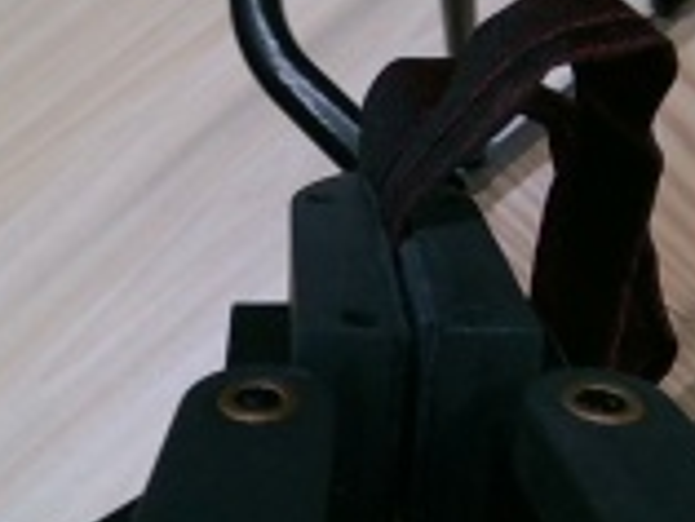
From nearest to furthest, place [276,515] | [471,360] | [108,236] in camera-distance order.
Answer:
[276,515] → [471,360] → [108,236]

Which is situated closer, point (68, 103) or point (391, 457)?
point (391, 457)

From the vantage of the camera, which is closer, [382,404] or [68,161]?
[382,404]

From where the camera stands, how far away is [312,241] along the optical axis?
0.330 ft

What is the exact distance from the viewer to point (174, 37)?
0.364 metres

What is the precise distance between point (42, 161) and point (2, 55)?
5.3cm

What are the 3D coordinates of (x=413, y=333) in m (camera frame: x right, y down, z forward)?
(0.006, 0.007, 0.089)

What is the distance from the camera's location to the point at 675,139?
1.002ft

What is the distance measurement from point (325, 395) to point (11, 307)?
0.291 meters

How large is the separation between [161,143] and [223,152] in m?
0.025

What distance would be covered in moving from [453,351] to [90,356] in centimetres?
26.6

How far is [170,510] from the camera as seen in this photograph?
0.064 metres

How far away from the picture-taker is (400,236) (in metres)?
0.105

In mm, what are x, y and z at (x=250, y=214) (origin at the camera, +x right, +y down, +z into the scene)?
(-34, -16, 336)

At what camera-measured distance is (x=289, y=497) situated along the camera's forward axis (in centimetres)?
6.6

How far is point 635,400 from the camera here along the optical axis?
0.259 feet

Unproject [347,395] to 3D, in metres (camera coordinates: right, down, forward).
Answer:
(0.000, 0.012, 0.087)

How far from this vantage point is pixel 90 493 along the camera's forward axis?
0.316 metres

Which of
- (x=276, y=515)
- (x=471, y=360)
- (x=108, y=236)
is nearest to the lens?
(x=276, y=515)

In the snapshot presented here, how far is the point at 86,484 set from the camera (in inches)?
12.49

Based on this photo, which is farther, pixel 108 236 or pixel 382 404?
pixel 108 236

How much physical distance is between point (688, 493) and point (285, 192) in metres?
0.276

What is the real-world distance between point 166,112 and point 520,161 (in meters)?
0.132
